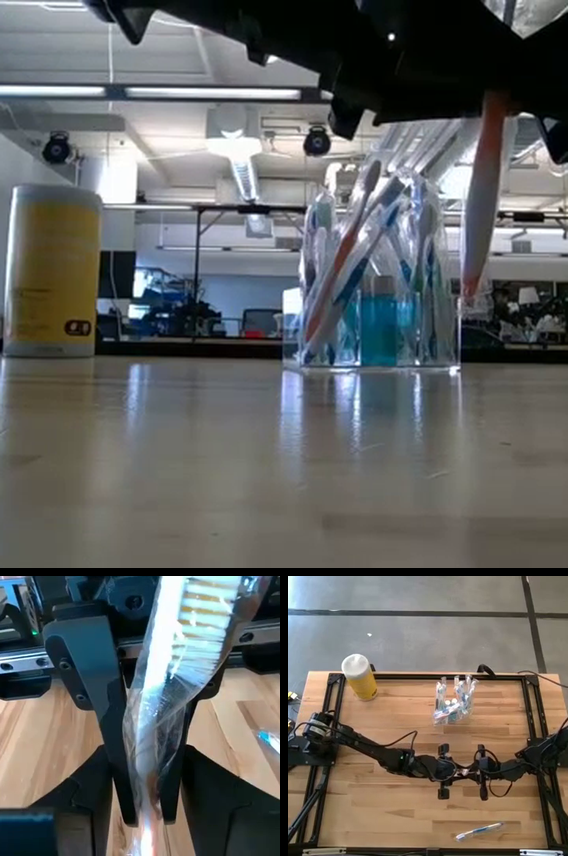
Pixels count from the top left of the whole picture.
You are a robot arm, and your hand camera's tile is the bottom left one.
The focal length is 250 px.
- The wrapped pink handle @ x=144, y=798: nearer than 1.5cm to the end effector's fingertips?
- nope
